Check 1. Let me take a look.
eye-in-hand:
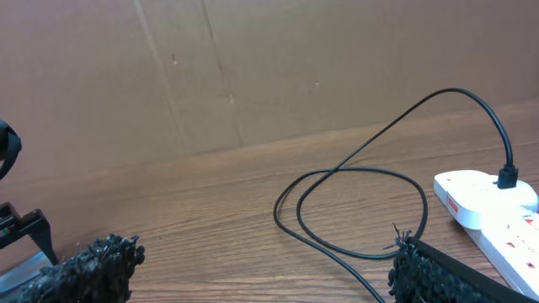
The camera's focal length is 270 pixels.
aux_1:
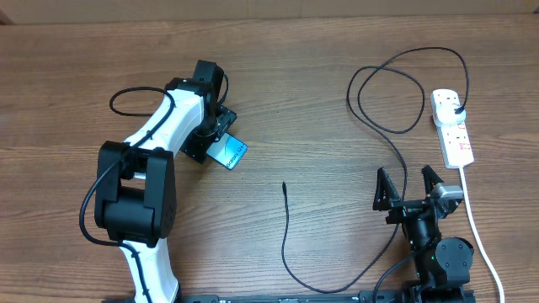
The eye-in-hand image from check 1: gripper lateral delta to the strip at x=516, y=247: right: 22cm
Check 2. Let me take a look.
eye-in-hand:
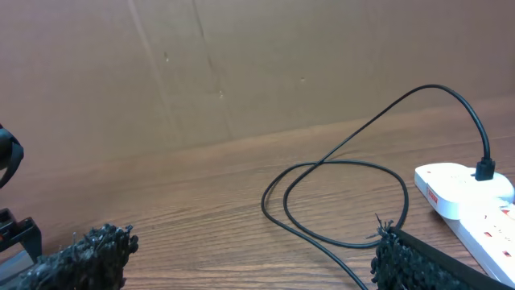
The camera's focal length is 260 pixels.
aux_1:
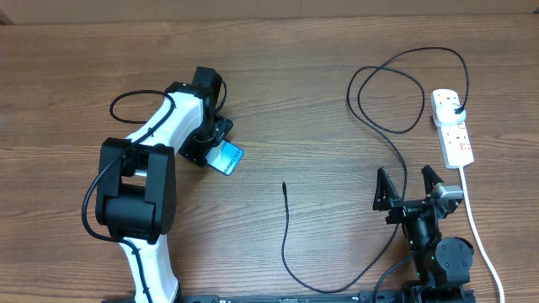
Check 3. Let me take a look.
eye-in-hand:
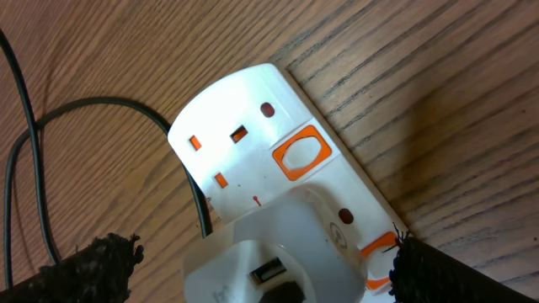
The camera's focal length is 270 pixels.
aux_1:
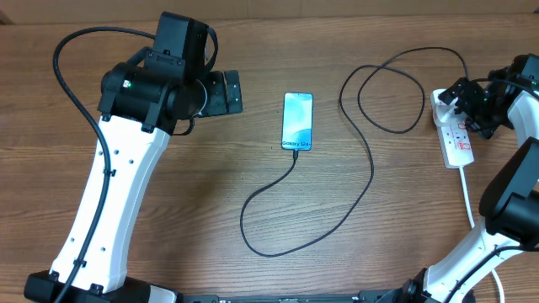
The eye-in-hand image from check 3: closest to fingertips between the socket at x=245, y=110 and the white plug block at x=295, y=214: the white plug block
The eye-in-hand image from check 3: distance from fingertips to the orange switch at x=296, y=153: 4cm
